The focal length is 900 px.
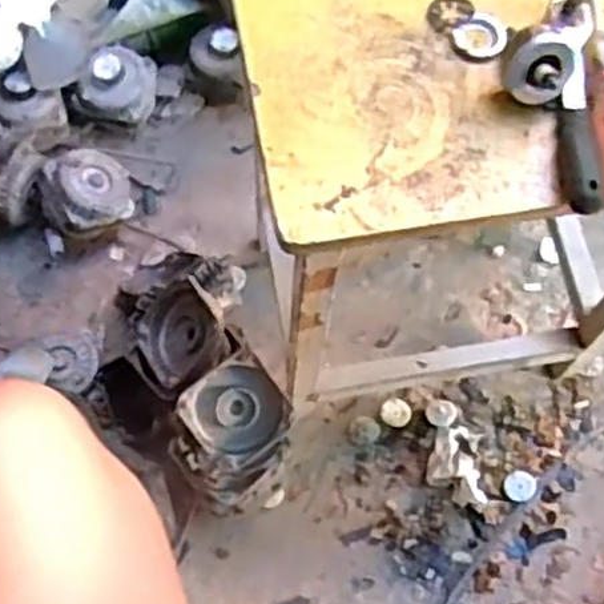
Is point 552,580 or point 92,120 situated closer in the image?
point 552,580

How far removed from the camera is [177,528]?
86.8 centimetres

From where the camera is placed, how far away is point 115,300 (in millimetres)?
976

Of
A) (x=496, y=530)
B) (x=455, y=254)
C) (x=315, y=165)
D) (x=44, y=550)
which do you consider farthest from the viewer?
(x=455, y=254)

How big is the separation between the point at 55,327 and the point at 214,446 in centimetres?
26.0

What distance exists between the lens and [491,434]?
0.916m

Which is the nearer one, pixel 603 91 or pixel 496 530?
pixel 603 91

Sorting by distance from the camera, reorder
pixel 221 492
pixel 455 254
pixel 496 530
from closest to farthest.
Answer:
1. pixel 221 492
2. pixel 496 530
3. pixel 455 254

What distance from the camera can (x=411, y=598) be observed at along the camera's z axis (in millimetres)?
846

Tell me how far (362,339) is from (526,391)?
18.0cm

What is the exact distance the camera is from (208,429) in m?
0.776

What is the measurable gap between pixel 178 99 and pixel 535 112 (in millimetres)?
599

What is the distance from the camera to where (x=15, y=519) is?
1.351 ft

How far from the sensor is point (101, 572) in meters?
0.424

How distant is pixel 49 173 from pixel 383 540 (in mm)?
510

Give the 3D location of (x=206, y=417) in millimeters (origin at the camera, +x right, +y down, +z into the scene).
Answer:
(-82, 100, 777)

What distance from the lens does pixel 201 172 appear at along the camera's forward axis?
105.2 centimetres

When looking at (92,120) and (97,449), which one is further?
(92,120)

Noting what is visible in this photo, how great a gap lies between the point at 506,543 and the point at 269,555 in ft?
0.763

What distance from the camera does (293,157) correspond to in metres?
0.537

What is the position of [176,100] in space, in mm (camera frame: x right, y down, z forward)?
(-147, -235, 1067)

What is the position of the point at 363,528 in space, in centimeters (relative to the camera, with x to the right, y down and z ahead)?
(6.1, 22.3, 87.6)

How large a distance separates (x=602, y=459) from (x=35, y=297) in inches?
24.67
